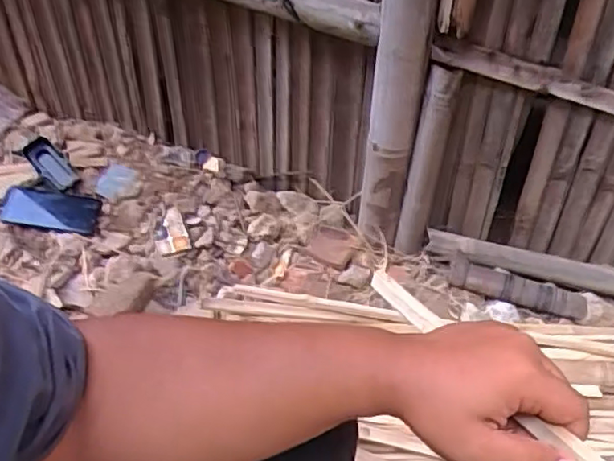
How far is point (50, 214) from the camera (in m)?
1.08
